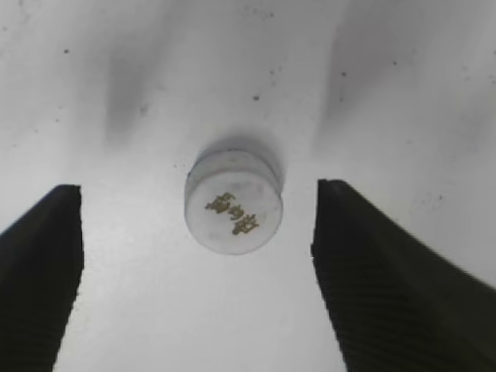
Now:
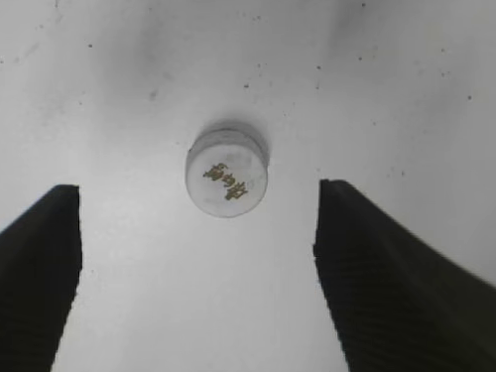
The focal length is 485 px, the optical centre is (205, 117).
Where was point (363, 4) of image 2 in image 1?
out of view
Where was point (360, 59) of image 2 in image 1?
[395, 64]
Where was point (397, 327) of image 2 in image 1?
on the gripper
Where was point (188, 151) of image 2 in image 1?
[188, 175]
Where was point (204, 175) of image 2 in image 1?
[207, 207]
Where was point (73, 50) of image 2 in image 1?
[45, 57]
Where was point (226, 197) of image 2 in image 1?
[233, 232]
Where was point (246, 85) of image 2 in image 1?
[256, 97]
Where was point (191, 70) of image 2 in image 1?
[190, 80]
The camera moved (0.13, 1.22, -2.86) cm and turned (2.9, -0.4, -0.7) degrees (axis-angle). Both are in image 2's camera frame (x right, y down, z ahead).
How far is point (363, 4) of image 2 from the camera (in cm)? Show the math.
Same point in image 1: out of view, so can't triangulate
Estimated depth ≈ 15.8 cm
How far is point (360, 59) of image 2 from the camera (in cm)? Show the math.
Same point in image 1: (395, 64)
Lens distortion: small
Without the rotation = (395, 64) rotated by (-2.9, 0.4, 0.7) degrees = (399, 91)
Parallax in x = 399 - 360 = 39 px
Pixels from centre = 399 - 205 = 194 px
Depth = (focal length × move right - pixels from centre × move ahead) / parallax = (485 × 0.13 - 194 × (-2.86)) / 39 = (63.05 - (-554.84)) / 39 = 617.89 / 39 = 15.8 cm
